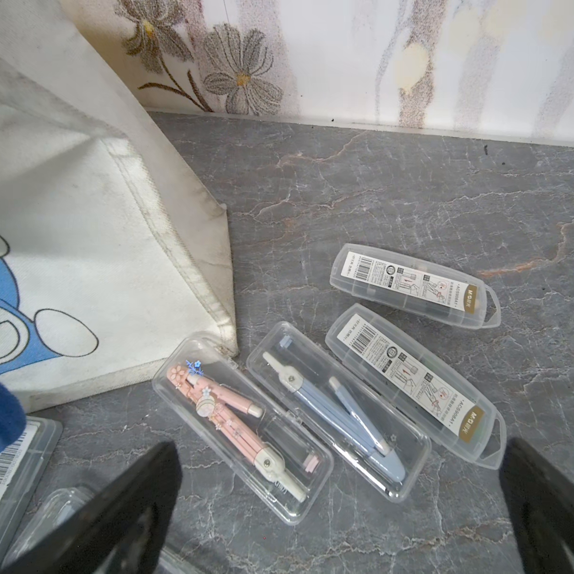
How far across, left or right, is the translucent compass set case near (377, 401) from the jaws in mm?
right 29 mm
Work out how far the translucent compass set case is from the camera's viewpoint. In mm, please.
approximately 232 mm
